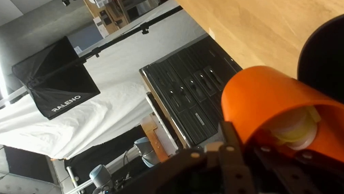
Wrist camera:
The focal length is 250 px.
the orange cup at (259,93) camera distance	0.5 ft
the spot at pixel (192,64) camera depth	5.5 ft
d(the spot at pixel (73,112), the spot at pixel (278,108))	7.5 ft
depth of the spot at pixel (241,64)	1.6 ft
